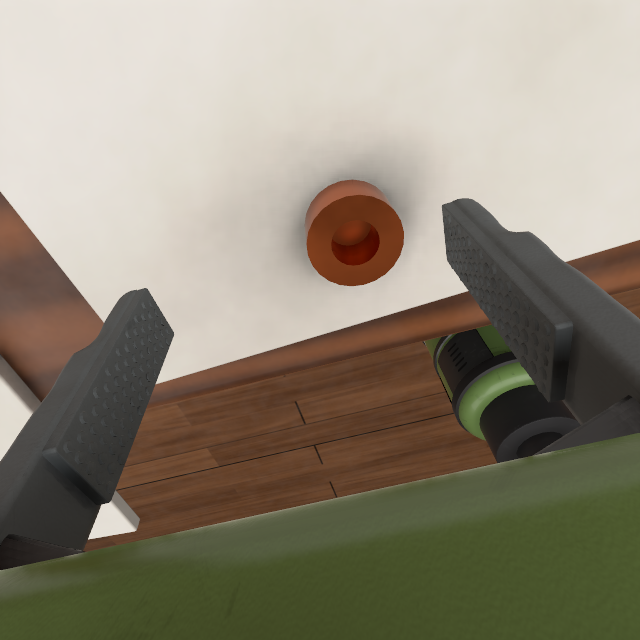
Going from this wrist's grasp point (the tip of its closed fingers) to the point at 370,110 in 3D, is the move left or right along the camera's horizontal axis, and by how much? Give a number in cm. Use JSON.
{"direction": "right", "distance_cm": 2.9}

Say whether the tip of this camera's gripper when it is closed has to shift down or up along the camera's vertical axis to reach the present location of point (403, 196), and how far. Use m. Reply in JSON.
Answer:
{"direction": "up", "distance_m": 0.043}

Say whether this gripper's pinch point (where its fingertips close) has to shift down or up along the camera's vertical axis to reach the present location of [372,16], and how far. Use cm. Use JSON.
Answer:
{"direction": "up", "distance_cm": 9.8}

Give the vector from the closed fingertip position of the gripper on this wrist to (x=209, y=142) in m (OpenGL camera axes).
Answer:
(-0.039, 0.060, -0.029)

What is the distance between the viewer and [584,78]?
0.559 ft

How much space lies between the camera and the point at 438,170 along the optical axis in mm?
188

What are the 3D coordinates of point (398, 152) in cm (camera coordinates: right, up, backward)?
(3.5, 7.5, -18.2)

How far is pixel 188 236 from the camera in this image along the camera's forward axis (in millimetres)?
198

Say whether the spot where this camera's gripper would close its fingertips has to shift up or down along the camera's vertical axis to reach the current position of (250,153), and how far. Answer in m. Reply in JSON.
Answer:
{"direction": "up", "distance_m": 0.057}

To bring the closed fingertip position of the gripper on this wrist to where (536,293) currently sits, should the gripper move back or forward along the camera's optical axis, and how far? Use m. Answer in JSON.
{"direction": "back", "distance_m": 0.059}

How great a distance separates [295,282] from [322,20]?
0.113 metres

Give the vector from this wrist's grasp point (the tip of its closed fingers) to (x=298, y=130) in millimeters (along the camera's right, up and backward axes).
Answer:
(-1, 65, -29)

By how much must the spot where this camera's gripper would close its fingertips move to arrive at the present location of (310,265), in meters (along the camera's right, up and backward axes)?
(0.003, 0.012, -0.066)

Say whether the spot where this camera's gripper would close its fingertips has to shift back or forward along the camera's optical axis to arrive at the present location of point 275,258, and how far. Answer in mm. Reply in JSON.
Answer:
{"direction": "forward", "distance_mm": 62}

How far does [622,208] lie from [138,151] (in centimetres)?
23.3

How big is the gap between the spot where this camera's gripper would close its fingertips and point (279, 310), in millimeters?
83

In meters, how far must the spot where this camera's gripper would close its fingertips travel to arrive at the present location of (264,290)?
0.076

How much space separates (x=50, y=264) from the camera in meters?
0.214

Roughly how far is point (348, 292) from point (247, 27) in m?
0.125

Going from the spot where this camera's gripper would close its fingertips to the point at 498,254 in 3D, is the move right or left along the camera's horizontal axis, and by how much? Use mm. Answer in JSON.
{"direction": "right", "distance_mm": 52}
